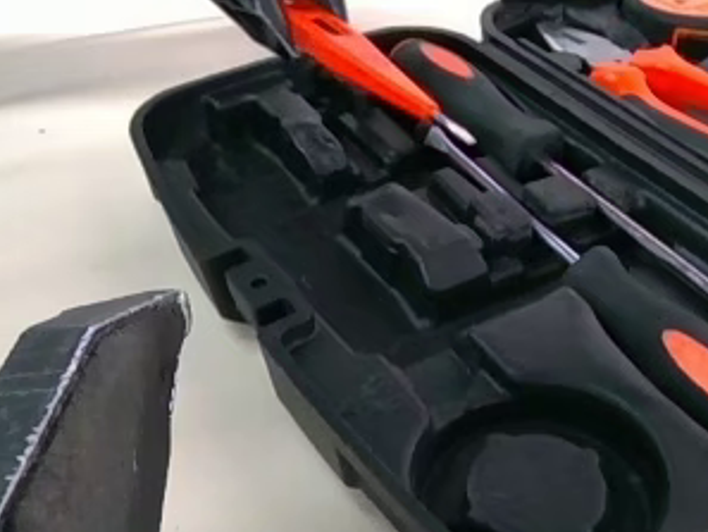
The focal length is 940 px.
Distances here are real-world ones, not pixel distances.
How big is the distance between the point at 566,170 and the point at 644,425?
0.375ft

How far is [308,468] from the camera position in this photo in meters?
0.24

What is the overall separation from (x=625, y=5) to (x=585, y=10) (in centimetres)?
1.7

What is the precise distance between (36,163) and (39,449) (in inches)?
12.47

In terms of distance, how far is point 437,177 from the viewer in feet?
1.00

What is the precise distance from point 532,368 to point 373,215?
0.256 feet

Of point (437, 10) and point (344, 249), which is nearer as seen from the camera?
point (344, 249)

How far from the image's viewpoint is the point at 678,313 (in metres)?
0.24

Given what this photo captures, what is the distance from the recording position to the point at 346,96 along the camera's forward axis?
0.35m

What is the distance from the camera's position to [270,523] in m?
0.23

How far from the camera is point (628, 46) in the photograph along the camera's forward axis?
379 millimetres

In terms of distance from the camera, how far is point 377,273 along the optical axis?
0.937 ft

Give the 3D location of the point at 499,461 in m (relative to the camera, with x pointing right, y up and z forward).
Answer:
(0.033, -0.045, 0.212)

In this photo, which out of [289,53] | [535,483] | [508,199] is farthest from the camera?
[289,53]

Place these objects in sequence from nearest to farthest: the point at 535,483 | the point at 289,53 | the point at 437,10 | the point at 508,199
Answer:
the point at 535,483, the point at 508,199, the point at 289,53, the point at 437,10

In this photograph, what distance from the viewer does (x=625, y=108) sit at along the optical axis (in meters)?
0.32

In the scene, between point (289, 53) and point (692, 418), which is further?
point (289, 53)

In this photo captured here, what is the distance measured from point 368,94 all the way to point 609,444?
0.18 metres

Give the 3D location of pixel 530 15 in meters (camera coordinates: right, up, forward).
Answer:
(0.076, 0.107, 0.403)

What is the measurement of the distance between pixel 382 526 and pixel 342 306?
0.235 ft

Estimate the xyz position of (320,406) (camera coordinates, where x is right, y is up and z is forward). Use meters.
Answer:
(-0.007, -0.032, 0.218)

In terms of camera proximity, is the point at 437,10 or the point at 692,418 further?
the point at 437,10

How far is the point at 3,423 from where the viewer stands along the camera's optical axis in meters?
0.07
